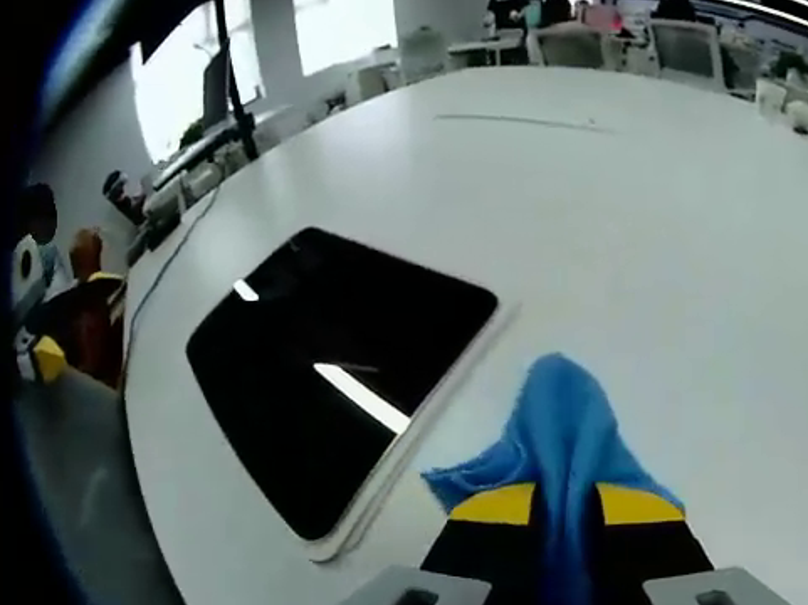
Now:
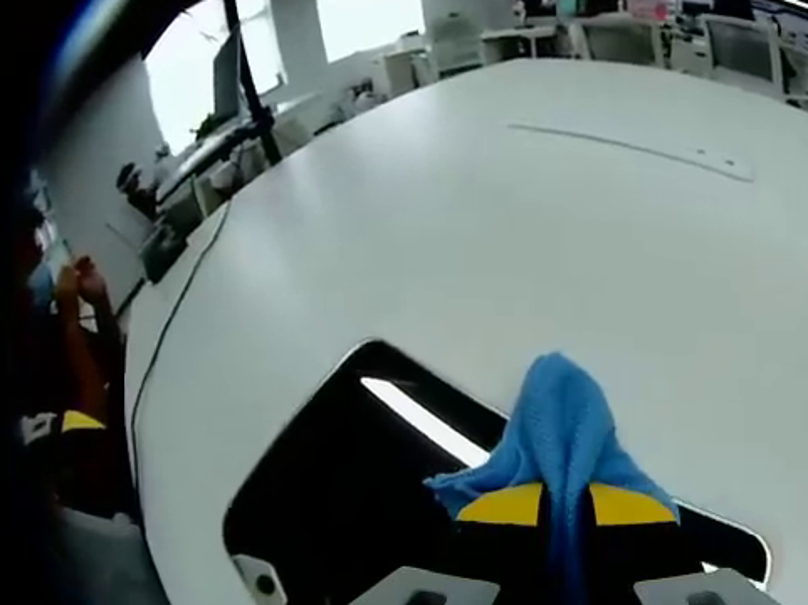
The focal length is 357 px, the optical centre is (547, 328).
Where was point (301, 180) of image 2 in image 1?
[275, 174]
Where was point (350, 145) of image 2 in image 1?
[320, 141]
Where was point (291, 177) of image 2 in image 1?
[265, 171]
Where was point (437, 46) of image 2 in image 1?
[407, 59]
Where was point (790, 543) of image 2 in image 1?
[533, 305]
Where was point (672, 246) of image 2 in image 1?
[507, 167]
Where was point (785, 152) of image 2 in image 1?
[663, 114]
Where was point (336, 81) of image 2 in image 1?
[312, 94]
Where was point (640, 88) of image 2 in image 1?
[557, 83]
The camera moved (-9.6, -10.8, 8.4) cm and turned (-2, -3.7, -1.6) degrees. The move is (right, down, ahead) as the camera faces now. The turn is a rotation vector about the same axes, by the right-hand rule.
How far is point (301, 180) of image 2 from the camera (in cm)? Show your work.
Match in image 1: (275, 174)
Lens distortion: too large to triangulate
Depth ≈ 37.6 cm
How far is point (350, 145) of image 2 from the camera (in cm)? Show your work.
Match in image 1: (320, 141)
Lens distortion: too large to triangulate
Depth ≈ 44.0 cm
